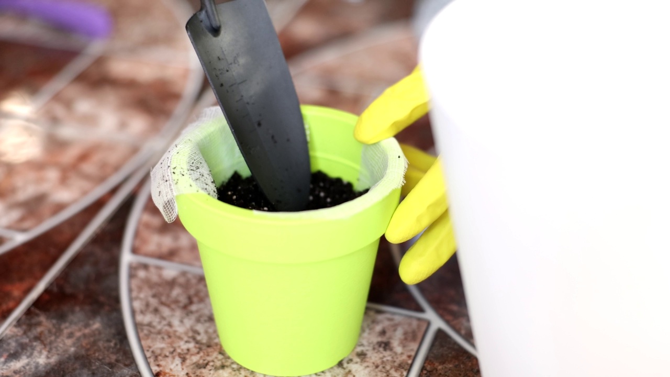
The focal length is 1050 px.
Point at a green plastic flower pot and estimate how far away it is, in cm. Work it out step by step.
Pixel: (297, 255)
Opposite edges: (243, 365), (355, 116)
Apparent size = sqrt((355 - 243)^2 + (365 - 116)^2) = 273 px
Physical size: about 13.9 cm
Distance = focal length * physical size / apparent size = 1050 * 13.9 / 273 = 53.5 cm
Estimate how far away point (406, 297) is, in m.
0.638
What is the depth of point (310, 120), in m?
0.589
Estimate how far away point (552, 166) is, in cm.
41.6
